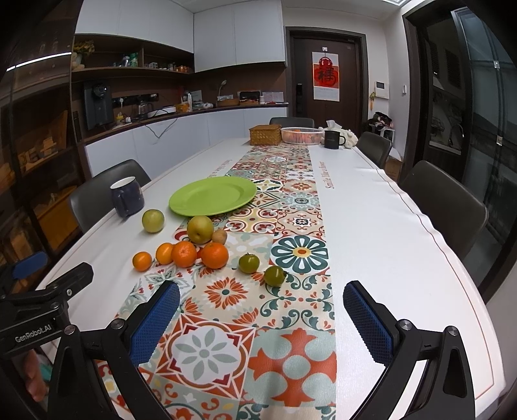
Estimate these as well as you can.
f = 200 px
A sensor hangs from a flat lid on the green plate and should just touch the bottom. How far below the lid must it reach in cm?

1.5

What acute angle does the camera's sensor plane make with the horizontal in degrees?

61

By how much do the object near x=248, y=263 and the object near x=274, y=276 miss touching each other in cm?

1.8

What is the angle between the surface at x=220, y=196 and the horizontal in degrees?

1

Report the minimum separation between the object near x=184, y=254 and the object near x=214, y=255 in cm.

1.1

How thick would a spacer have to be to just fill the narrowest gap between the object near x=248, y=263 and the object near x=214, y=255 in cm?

1.9

